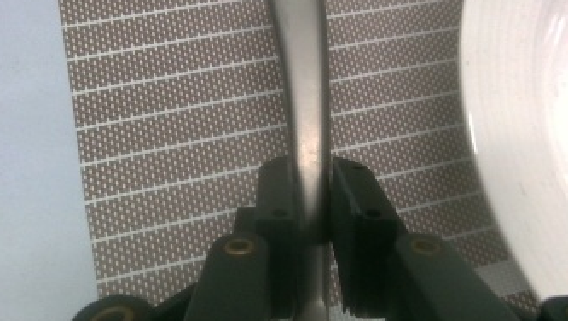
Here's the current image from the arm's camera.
Question: Camera-to-striped placemat near (169,89) range?
(1) 5.9 cm
(2) 8.7 cm
(3) 12.8 cm
Answer: 3

Question: Is the spot at (135,58) nearer to the point the photo was taken from than the spot at (255,309)?
(1) No
(2) Yes
Answer: 1

Question: Range to the spot at (384,24)?
(1) 4.3 cm
(2) 14.1 cm
(3) 7.8 cm
(4) 2.4 cm
Answer: 2

Question: depth check: the spot at (178,36) vs the spot at (563,291), which is farther
(1) the spot at (178,36)
(2) the spot at (563,291)
Answer: 1

Question: How far from the camera would you say the spot at (103,185) is?
(1) 6.0 cm
(2) 12.0 cm
Answer: 2

